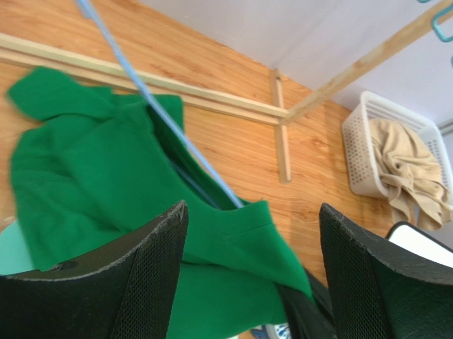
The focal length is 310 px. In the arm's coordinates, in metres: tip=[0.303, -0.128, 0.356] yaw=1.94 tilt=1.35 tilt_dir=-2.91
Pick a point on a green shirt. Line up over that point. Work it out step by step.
Green shirt: at (96, 180)
Where the gripper would land: (117, 275)
Error right in the picture ~ -0.057 m
Error up in the picture ~ 0.098 m
Picture right, in the arm's axes = (cos(yaw), sin(yaw)) = (cos(1.94), sin(1.94)) = (-0.361, 0.933)
Picture up, in the arm's axes = (-sin(yaw), cos(yaw)) = (-0.933, -0.361)
Move = error right * picture right + error up * picture up = -0.057 * (-0.361, 0.933) + 0.098 * (-0.933, -0.361) = (-0.071, -0.089) m
Goal = tip + move = (0.303, -0.128) + (-0.071, -0.089) = (0.232, -0.217) m
Distance to move = sqrt((-0.071)**2 + (-0.089)**2) = 0.114 m
Already lined up (within 0.02 m)? 0.114 >= 0.02, so no
